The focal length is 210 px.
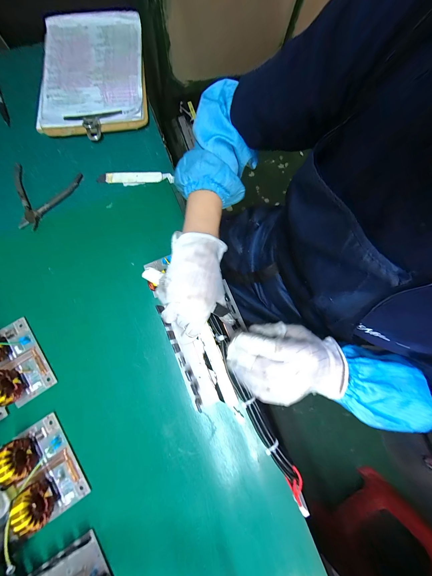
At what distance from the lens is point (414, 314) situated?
0.606 ft

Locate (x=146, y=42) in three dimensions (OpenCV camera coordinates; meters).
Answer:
(-0.180, -0.639, 0.544)

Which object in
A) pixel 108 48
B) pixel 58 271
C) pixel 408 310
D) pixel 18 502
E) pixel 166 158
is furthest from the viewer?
pixel 108 48

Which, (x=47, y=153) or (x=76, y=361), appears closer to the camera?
(x=76, y=361)

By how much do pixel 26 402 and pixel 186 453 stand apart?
26.8 centimetres

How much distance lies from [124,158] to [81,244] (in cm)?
20.4

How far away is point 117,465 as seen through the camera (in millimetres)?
322

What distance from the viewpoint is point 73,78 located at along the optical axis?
0.481 meters

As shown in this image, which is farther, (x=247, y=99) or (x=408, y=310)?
(x=247, y=99)

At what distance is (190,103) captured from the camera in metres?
0.838

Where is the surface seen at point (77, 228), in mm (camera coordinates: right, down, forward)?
(-268, -116, 407)

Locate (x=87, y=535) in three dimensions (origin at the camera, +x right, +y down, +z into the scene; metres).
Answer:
(-0.183, 0.353, 0.299)

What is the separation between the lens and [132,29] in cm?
49.2

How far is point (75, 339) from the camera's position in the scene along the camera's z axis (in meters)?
0.357

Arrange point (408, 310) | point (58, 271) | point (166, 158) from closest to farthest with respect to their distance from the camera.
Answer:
point (408, 310) < point (58, 271) < point (166, 158)

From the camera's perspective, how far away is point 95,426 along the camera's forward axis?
333mm

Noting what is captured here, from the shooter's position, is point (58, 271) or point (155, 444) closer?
point (155, 444)

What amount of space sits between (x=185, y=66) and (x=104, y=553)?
3.835ft

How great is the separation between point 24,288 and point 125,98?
443mm

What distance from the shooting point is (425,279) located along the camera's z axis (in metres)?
0.164

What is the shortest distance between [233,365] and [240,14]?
1037 mm

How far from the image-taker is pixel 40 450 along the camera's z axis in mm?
317

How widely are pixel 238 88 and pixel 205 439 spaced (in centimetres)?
50.3
